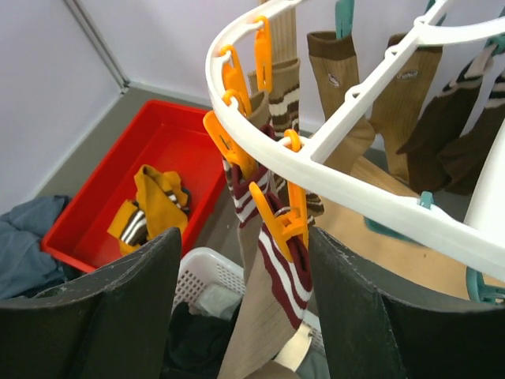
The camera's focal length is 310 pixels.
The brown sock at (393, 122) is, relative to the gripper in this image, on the right.
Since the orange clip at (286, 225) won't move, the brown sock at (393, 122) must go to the left in the image to meet it.
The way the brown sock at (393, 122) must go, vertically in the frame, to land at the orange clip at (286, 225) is down.
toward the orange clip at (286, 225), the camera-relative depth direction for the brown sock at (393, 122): closer
